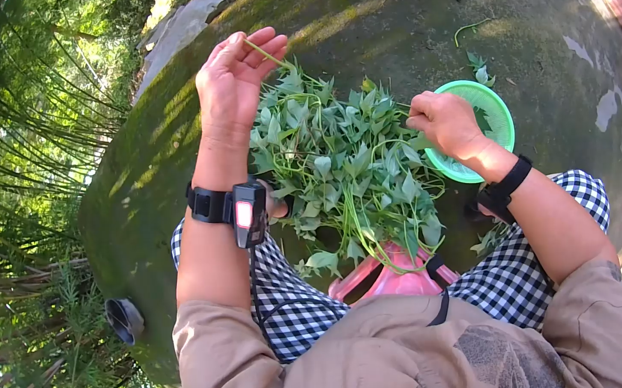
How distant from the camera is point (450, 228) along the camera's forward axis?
709 millimetres

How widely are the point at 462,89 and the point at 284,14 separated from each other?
65.8cm

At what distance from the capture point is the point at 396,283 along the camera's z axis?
1.658 ft

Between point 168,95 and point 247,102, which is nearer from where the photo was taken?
point 247,102

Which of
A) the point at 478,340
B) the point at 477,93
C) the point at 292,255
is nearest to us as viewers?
the point at 478,340

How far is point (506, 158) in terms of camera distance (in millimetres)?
255

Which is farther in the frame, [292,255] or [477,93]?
[292,255]

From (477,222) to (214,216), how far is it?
2.357ft

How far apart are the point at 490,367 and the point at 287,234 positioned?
75.3 centimetres

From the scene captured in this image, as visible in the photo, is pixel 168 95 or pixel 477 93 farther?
pixel 168 95

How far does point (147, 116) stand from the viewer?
3.199ft

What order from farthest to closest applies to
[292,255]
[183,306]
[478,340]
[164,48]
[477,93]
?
[164,48] → [292,255] → [477,93] → [183,306] → [478,340]

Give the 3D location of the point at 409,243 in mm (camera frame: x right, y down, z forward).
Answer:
(214, 108, 543)

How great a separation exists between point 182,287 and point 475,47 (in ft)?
3.20

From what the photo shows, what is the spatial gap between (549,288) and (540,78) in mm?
782

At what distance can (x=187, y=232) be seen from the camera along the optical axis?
0.28 metres

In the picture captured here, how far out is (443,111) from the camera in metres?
0.28

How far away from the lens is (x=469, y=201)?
65.9 cm

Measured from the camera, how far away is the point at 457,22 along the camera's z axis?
2.111 ft

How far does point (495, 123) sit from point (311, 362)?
760 mm

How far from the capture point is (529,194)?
23.0 centimetres

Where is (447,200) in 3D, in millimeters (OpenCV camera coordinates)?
(392, 17, 692)

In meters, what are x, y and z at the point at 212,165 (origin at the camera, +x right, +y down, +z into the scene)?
(-0.108, -0.031, 0.273)
